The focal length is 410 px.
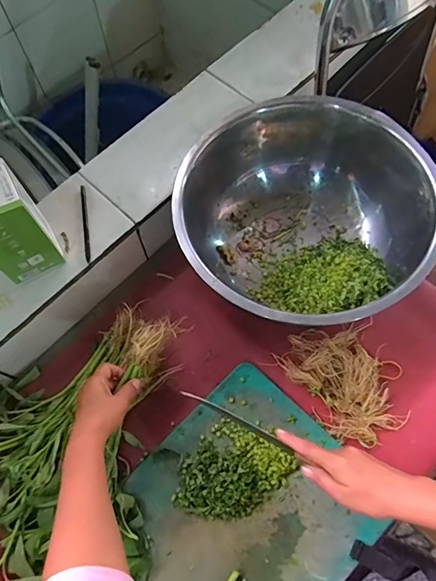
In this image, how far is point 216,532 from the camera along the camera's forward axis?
21.40 inches

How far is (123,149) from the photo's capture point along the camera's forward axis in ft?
2.277

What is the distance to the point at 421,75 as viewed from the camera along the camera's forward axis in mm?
1018

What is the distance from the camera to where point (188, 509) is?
55.2 centimetres

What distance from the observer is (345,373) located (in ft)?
2.041

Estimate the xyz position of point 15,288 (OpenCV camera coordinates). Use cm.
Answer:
(-29.5, -0.1, 59.6)

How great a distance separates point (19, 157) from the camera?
1.249 meters

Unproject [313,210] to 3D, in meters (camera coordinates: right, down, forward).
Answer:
(0.170, -0.140, 0.761)

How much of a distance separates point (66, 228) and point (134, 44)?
1.268 metres

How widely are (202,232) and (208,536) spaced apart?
46.4cm

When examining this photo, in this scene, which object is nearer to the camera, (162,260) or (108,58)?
(162,260)

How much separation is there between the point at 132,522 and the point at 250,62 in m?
0.770

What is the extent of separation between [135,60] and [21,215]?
4.550 ft

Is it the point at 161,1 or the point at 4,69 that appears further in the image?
the point at 161,1

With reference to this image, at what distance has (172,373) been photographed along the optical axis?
63.9cm

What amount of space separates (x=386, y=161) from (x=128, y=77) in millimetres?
1304

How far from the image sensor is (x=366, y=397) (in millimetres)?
611

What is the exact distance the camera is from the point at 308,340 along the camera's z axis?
2.177ft

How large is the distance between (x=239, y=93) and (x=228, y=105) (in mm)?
35

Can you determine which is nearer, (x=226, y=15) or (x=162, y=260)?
(x=162, y=260)

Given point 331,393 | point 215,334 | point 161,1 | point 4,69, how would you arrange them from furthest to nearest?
point 161,1, point 4,69, point 215,334, point 331,393

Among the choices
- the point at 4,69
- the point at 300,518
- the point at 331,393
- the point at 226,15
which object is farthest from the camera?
the point at 226,15

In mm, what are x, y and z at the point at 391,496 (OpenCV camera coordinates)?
(183, 218, 431)
